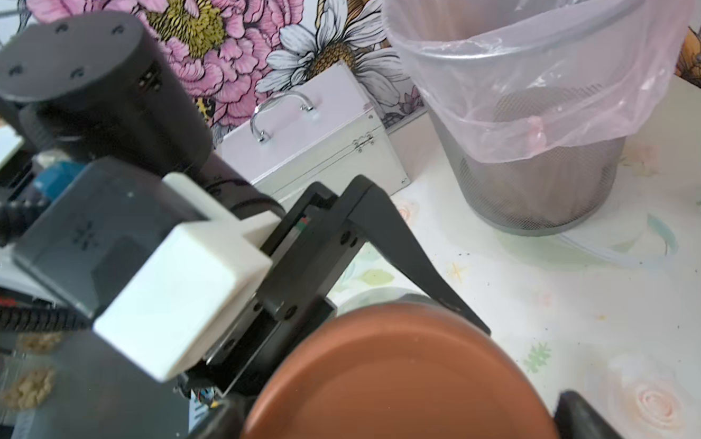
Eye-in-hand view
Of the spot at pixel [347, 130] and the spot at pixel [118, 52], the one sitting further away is the spot at pixel [347, 130].
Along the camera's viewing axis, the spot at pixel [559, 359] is 37.0 cm out.
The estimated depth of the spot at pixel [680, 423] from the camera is 29.8 cm.
